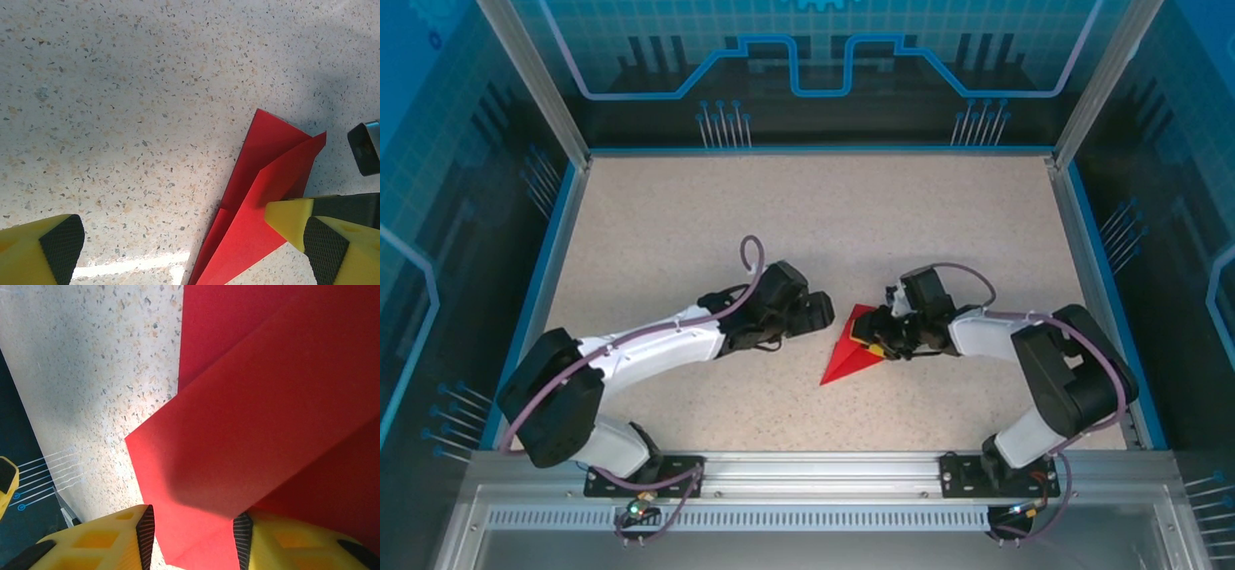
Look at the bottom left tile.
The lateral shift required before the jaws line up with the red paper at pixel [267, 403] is 2 centimeters right.
